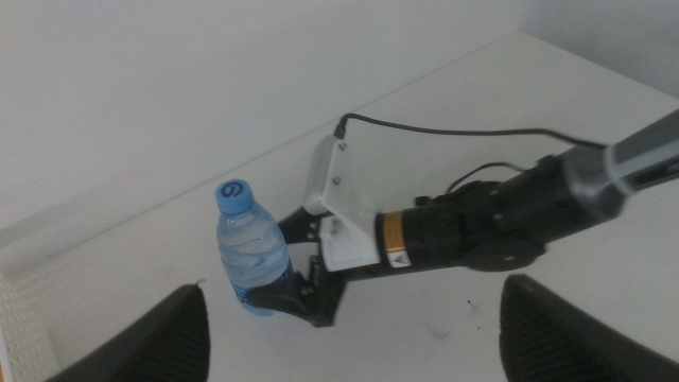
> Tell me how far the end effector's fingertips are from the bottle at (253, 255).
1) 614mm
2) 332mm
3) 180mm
2) 332mm
